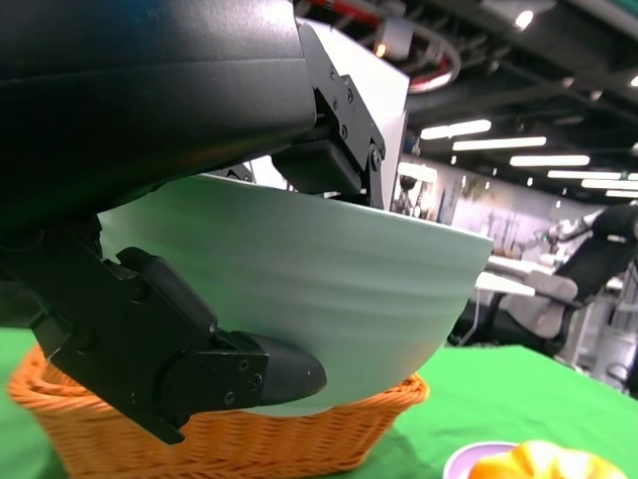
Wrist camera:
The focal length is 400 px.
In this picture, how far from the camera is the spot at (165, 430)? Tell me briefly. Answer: Roughly 0.077m.
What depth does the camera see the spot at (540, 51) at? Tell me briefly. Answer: Close to 3.907m.
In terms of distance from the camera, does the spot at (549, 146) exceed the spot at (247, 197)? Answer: yes
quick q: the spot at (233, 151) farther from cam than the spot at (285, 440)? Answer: no
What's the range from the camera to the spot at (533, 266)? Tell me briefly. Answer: 2.157m from the camera.
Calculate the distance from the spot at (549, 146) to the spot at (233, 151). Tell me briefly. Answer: Roughly 6.110m.
